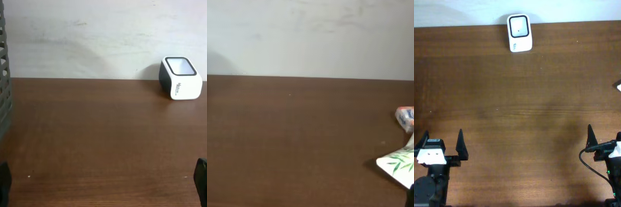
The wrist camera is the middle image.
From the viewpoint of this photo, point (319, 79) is 63.0 cm away.
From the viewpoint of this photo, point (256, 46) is 59.6 cm away.
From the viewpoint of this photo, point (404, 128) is 45.4 cm away.
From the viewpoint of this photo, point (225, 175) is 32.5 cm away.
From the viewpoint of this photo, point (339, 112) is 49.5 cm away.
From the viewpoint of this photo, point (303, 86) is 58.8 cm away.
